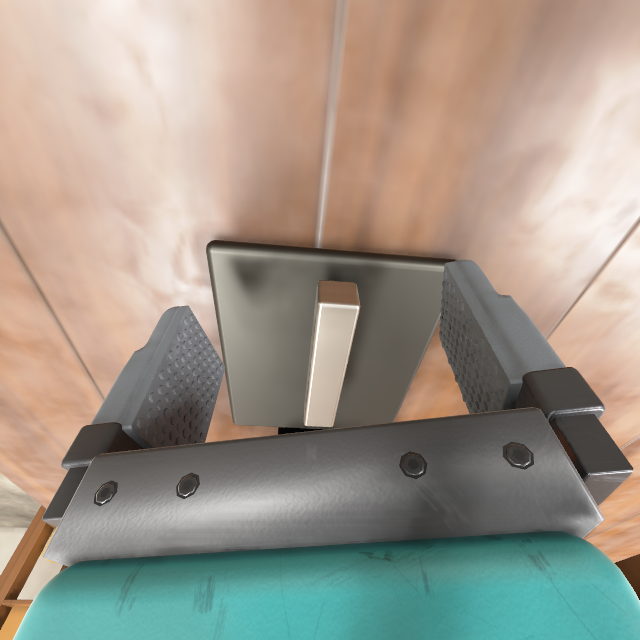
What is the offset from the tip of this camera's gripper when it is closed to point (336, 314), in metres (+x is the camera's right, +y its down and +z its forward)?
(0.007, -0.003, 0.004)

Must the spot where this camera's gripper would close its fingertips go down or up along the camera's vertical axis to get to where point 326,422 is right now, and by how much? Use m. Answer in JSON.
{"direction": "down", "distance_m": 0.059}

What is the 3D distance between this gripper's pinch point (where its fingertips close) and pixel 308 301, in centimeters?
3.3

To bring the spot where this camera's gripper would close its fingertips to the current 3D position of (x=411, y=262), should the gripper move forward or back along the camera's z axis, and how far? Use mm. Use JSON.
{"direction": "forward", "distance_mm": 18}

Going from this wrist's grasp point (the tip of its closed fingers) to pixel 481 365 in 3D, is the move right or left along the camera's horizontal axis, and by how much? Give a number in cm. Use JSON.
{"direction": "right", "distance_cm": 4.5}

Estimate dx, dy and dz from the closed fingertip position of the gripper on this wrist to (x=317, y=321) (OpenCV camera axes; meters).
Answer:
(-0.001, 0.000, 0.007)

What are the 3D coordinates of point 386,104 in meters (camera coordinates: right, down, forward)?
(0.023, -0.076, 0.114)

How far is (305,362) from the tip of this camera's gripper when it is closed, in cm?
6.7

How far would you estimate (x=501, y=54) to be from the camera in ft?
0.346

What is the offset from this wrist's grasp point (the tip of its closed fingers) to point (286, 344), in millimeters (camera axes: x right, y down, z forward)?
(-19, 13, 51)

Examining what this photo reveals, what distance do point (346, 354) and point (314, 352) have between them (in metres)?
0.015

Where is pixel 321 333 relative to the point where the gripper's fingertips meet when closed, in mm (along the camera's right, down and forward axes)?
(1, 5, 11)

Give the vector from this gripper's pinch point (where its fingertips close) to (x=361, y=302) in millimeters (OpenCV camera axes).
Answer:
(21, -9, 32)

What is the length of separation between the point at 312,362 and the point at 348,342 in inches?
0.85

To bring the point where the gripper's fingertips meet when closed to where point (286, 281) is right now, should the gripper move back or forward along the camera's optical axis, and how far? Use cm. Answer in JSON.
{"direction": "forward", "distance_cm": 2.3}

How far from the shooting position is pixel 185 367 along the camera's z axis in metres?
0.116

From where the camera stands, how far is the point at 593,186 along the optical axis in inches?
5.26

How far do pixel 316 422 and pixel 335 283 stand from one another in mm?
90

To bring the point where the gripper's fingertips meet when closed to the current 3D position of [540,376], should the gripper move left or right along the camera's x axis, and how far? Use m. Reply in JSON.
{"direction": "right", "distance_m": 0.049}

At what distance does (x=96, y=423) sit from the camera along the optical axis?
88 millimetres
